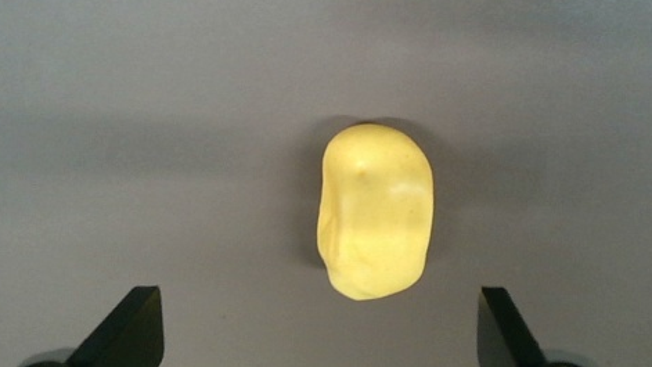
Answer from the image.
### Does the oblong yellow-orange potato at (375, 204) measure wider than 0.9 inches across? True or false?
true

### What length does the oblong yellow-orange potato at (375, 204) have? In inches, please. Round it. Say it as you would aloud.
three inches

